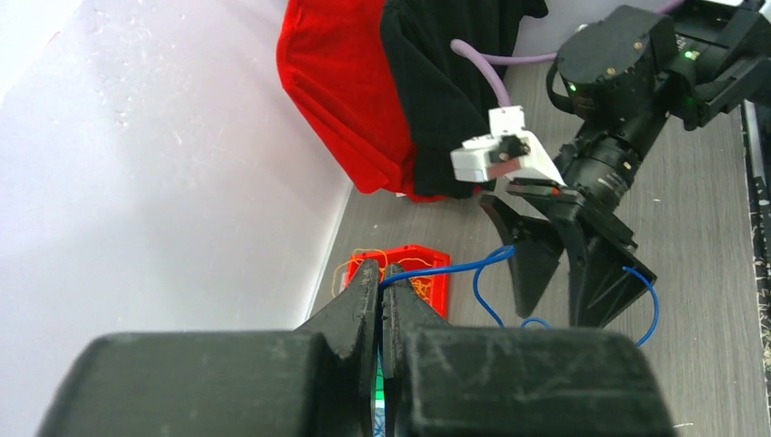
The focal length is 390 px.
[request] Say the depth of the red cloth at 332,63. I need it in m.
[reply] It's roughly 0.579 metres from the lens.
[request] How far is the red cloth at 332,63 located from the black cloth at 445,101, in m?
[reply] Straight line: 0.207 metres.
